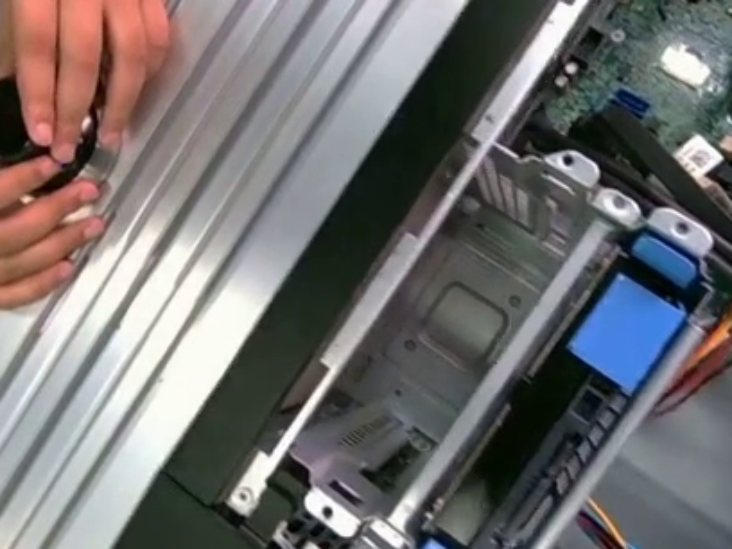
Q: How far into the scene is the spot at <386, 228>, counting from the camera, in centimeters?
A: roughly 19.5 cm
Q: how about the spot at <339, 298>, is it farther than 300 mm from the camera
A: no
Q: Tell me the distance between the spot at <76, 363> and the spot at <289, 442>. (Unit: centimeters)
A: roughly 25.3 cm
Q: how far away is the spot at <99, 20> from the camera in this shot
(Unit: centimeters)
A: roughly 36.7 cm
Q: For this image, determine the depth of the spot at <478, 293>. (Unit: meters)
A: roughly 0.356 m
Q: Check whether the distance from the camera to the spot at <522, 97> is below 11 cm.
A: no
